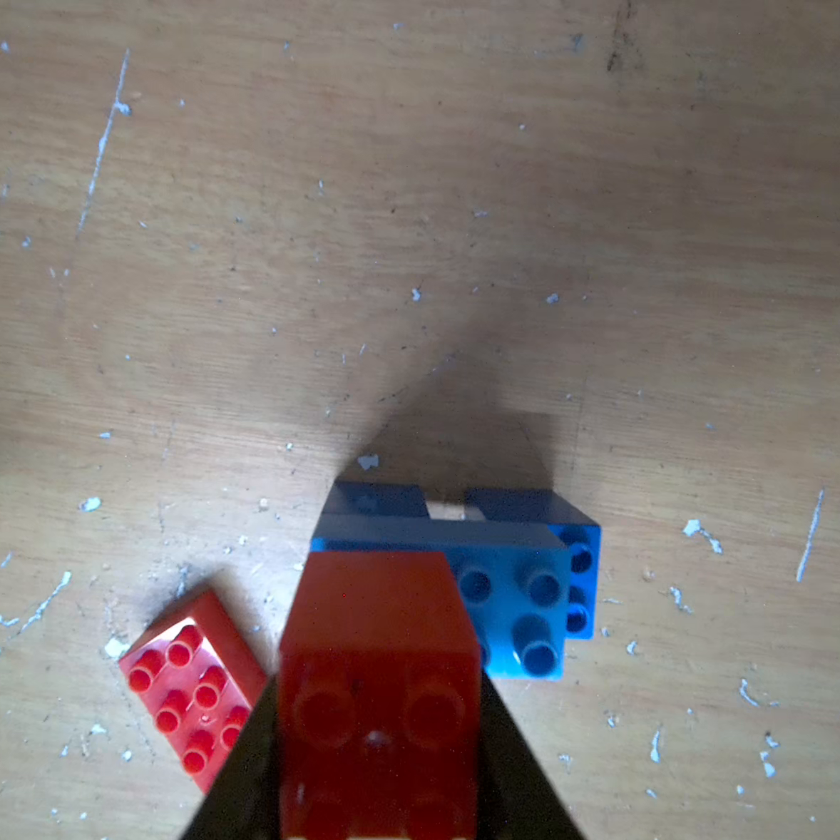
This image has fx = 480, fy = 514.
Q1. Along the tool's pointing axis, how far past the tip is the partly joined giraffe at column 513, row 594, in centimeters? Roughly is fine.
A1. 2 centimeters

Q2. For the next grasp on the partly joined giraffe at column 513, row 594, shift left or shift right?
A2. right

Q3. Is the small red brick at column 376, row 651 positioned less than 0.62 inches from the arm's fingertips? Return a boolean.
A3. false

